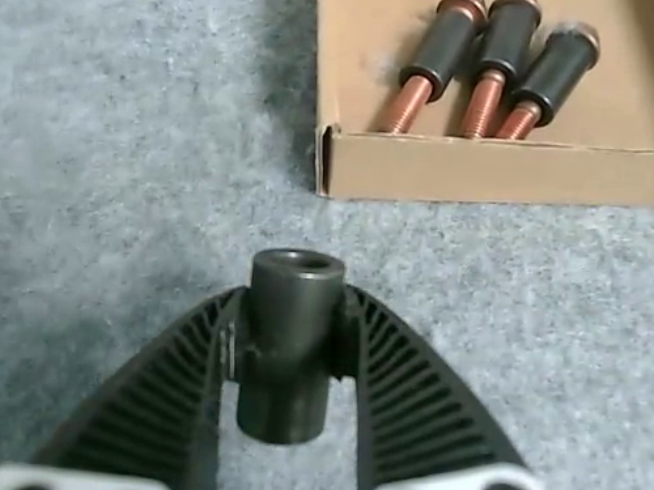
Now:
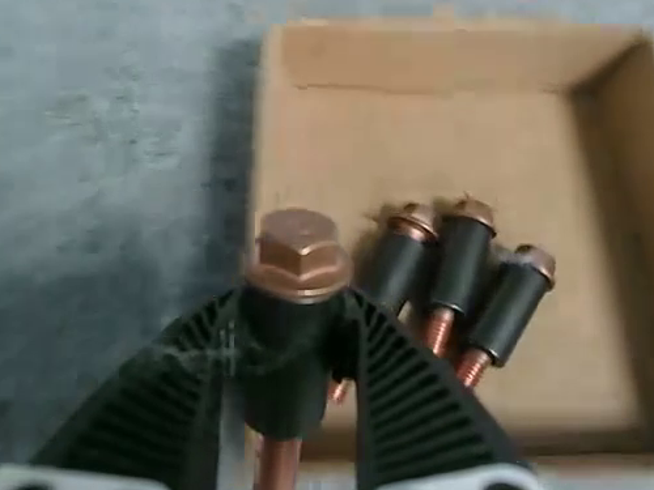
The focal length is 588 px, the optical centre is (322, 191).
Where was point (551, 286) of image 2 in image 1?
[596, 58]
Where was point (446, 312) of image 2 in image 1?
[497, 74]
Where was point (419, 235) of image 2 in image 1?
[469, 15]
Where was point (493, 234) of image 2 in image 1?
[538, 21]
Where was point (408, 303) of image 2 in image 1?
[456, 79]
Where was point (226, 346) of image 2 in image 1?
on the gripper
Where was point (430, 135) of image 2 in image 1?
out of view
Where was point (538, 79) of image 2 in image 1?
out of view
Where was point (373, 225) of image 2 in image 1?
[423, 23]
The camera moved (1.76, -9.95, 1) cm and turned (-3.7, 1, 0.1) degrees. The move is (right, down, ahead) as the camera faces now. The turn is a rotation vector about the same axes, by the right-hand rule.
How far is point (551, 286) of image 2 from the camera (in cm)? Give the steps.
Match in image 1: (596, 58)
Lens distortion: small
Without the rotation = (596, 58) rotated by (3.7, -1, -0.1) degrees = (588, 18)
Shift in y = 18 - 286 = -268 px
Pixels from centre = 18 - 191 = -173 px
Depth = (focal length * move down - pixels from centre * move ahead) / shift = (588 * (-9.95) - (-173) * 1) / (-268) = (-5850.6 - (-173)) / (-268) = -5677.6 / (-268) = 21.2 cm
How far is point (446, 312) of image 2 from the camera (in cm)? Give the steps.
Match in image 1: (497, 74)
Lens distortion: small
Without the rotation = (497, 74) rotated by (3.7, -1, -0.1) degrees = (488, 34)
Shift in y = 34 - 312 = -278 px
Pixels from centre = 34 - 191 = -157 px
Depth = (focal length * move down - pixels from centre * move ahead) / shift = (588 * (-9.95) - (-157) * 1) / (-278) = (-5850.6 - (-157)) / (-278) = -5693.6 / (-278) = 20.5 cm
